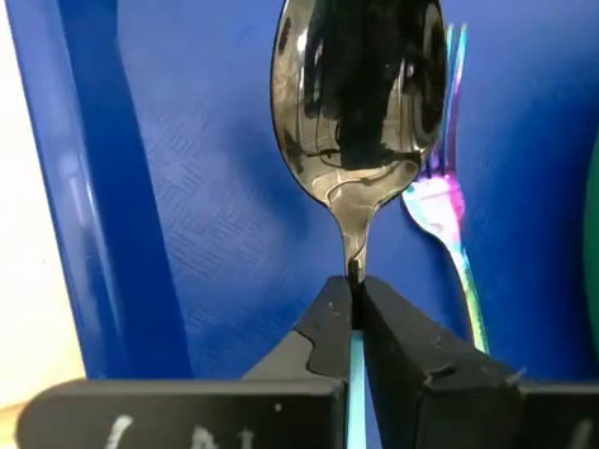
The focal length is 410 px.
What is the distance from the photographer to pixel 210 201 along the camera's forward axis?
114 mm

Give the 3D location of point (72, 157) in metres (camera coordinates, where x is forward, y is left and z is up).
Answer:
(0.086, 0.047, 0.014)

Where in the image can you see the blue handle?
(357, 392)

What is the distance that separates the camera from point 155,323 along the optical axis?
0.100m

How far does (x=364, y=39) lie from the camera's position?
8.9 cm

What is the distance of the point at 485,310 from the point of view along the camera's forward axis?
14.6 centimetres

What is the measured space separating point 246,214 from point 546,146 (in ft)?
0.434

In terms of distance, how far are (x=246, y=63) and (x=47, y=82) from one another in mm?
55

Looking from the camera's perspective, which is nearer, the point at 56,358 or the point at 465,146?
the point at 56,358

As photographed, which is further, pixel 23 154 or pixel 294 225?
pixel 294 225

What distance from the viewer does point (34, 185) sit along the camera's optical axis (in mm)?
100

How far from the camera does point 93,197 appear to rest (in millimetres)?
87

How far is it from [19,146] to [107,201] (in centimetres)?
2.7

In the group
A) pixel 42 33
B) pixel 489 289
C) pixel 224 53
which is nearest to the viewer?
pixel 42 33

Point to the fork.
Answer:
(451,218)

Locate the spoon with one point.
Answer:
(359, 86)

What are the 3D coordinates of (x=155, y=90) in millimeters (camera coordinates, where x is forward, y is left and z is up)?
(112, 39, 36)

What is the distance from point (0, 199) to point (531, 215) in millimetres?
174

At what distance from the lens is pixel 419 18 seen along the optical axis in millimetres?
89

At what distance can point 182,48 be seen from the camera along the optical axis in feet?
0.381
